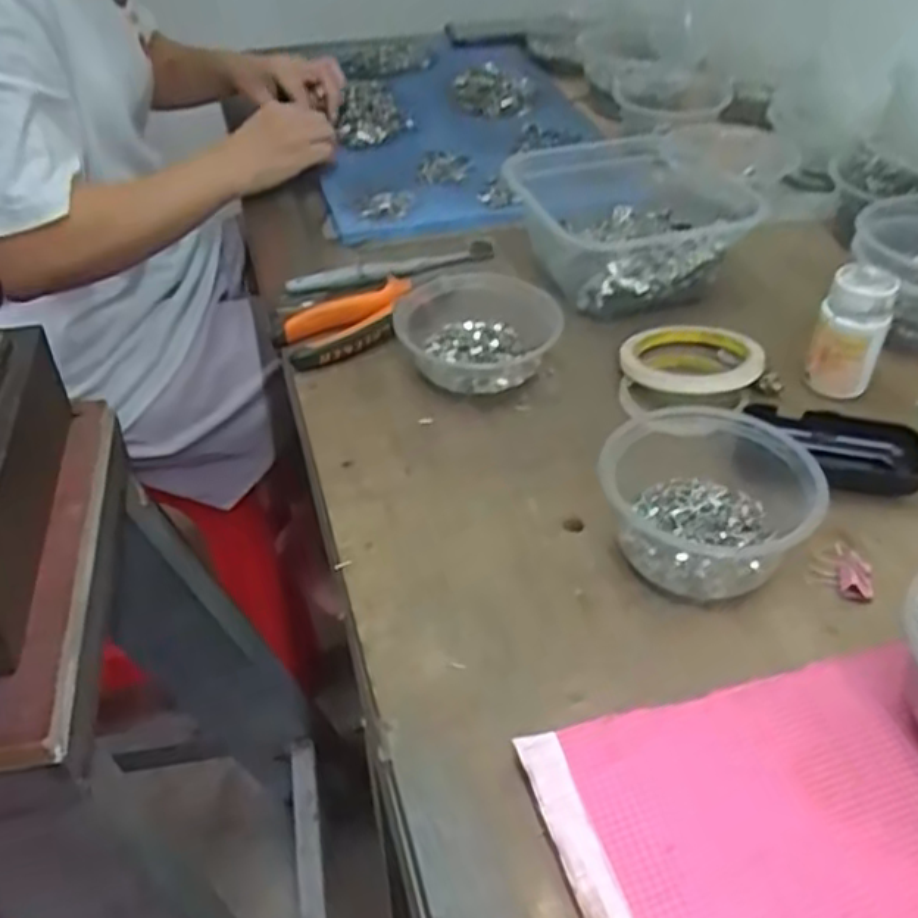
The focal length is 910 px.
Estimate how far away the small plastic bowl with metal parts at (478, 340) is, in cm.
65.2
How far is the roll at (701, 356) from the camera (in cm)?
64.9
